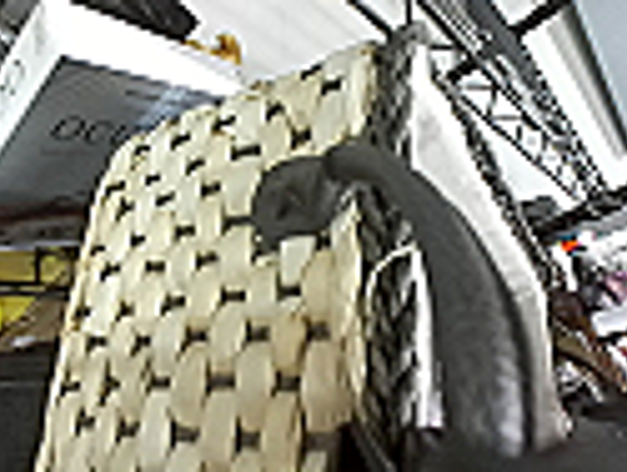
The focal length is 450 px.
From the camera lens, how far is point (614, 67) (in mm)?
903

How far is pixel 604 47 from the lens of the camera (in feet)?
2.77

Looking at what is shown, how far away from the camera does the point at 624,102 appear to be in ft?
3.37

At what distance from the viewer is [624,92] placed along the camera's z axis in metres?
0.99

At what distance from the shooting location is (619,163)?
1354 mm

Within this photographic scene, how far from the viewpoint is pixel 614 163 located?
4.394ft
